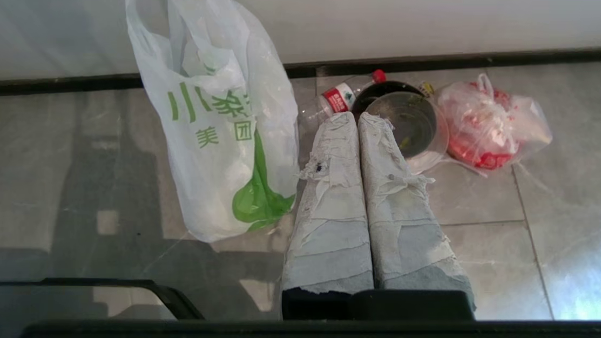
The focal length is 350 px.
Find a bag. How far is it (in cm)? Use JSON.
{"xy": [217, 85], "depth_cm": 46.0}
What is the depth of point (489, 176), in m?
0.719
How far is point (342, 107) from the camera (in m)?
0.732
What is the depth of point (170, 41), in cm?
49.6
